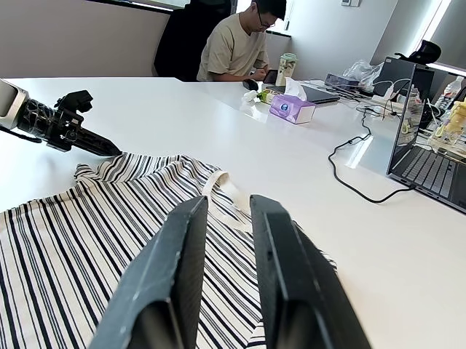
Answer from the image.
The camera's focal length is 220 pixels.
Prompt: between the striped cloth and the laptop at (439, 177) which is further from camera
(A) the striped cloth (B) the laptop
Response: B

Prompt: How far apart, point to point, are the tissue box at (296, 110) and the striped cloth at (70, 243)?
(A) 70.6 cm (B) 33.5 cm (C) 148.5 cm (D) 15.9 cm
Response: A

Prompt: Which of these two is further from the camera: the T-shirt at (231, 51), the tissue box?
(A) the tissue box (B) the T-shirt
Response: B

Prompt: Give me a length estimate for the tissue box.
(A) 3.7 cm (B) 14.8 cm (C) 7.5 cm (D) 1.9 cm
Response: B

